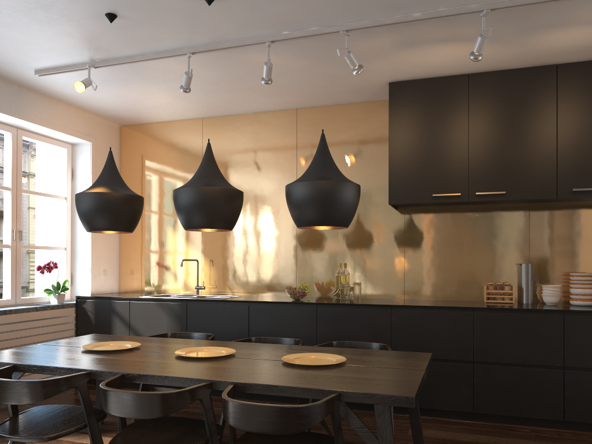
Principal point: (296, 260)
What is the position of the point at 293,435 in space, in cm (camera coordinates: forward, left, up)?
(240, 1, -82)

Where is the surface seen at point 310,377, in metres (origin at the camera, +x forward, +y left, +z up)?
(2.42, -0.07, -0.55)

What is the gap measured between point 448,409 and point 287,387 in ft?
7.32

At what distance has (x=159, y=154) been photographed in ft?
18.6

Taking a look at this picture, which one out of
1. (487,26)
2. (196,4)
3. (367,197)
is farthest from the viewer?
(367,197)

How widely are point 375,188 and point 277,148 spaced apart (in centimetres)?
111

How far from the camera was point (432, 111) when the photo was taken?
4.28 m

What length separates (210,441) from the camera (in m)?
2.35

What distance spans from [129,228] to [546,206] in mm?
3452

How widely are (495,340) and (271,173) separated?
2.69m

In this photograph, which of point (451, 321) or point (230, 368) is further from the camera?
point (451, 321)

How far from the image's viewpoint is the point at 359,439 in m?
3.55

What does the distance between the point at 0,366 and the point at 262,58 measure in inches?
109

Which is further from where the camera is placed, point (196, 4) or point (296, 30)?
point (296, 30)

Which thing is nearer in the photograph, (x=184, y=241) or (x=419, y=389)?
(x=419, y=389)

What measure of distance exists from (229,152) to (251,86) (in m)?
1.01

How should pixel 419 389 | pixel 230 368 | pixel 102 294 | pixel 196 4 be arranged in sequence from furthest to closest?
pixel 102 294, pixel 196 4, pixel 230 368, pixel 419 389

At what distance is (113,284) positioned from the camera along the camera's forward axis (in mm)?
5742

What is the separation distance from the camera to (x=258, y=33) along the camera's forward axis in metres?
3.49

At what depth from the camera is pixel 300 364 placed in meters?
2.71

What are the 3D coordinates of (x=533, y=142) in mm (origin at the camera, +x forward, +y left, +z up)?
(4032, -1876, 930)

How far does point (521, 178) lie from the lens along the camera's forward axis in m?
4.06

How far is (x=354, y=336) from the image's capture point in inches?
167
